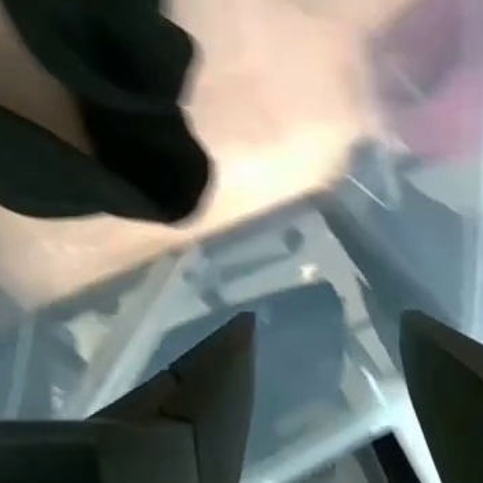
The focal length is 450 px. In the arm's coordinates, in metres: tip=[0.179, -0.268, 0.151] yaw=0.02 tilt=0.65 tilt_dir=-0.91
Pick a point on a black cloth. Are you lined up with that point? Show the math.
Black cloth: pixel (116, 120)
Where the gripper would land if lowered straight down: (171, 64)
Error right in the picture ≈ -0.030 m
Error up in the picture ≈ -0.020 m
Picture right, in the arm's axes = (cos(yaw), sin(yaw)) = (cos(0.02), sin(0.02)) = (1.000, 0.020)
Picture up, in the arm's axes = (-sin(yaw), cos(yaw)) = (-0.020, 1.000)
Move = error right * picture right + error up * picture up = -0.030 * (1.000, 0.020) + (-0.020) * (-0.020, 1.000) = (-0.030, -0.021) m
New position = tip + move = (0.179, -0.268) + (-0.030, -0.021) = (0.149, -0.289) m
Length of the move = sqrt((-0.030)^2 + (-0.021)^2) = 0.037 m
Lined up (within 0.02 m)? 0.037 >= 0.02, so no
